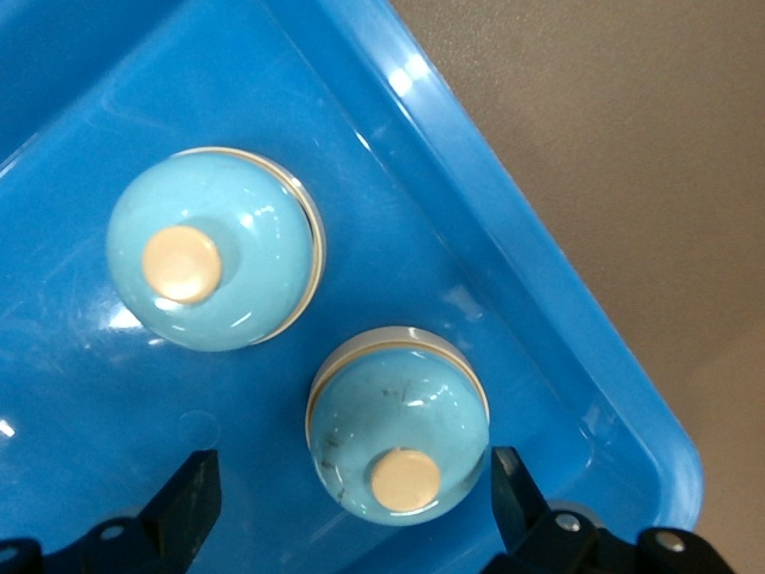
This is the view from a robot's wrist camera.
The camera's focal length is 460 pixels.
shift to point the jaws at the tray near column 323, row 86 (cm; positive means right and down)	[-1, -13]
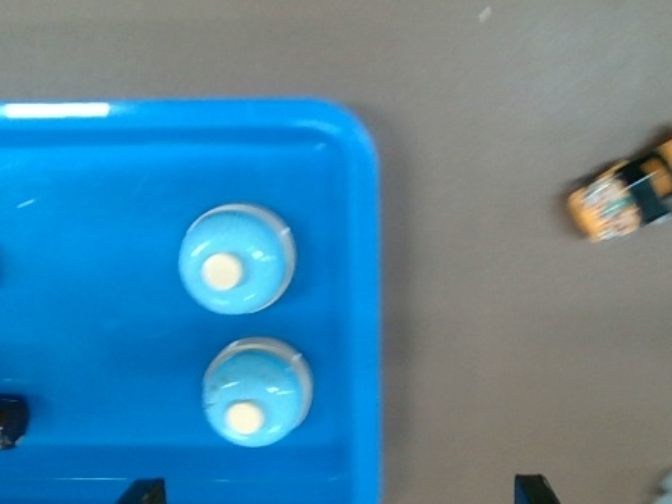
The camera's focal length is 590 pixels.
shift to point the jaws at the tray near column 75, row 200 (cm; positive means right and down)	[-17, -8]
